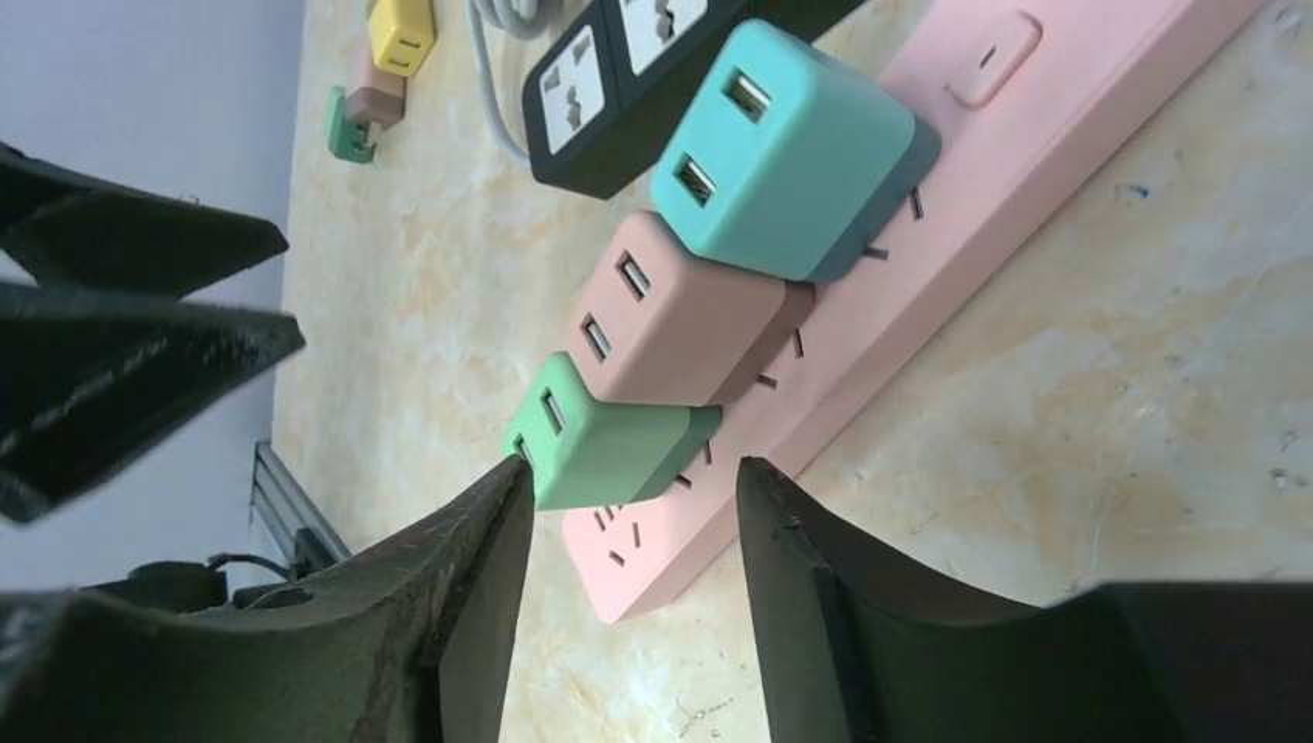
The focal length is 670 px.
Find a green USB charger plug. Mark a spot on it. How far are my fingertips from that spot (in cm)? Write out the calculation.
Where the fingertips would meet: pixel (638, 468), depth ≈ 14.9 cm
Green USB charger plug: pixel (609, 452), depth ≈ 16.7 cm
Ahead = object depth - fingertip depth = 16.7 - 14.9 = 1.8 cm
Right of the fingertips ≈ -0.8 cm
Down from the fingertips ≈ -0.1 cm
Straight-line distance = √(ahead² + right² + down²) = √(1.8² + (-0.8)² + (-0.1)²) = 2.0 cm
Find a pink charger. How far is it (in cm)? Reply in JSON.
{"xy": [682, 324], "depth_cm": 14.4}
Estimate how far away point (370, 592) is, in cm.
7.5
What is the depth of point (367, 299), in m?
0.480
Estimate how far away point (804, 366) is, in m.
0.167
